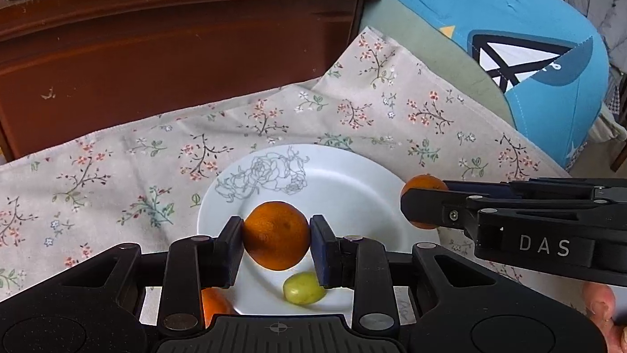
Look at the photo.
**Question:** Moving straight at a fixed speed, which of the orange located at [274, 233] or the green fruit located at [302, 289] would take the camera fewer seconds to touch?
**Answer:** the orange

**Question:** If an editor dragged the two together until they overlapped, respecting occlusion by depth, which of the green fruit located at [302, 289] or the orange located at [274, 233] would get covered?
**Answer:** the green fruit

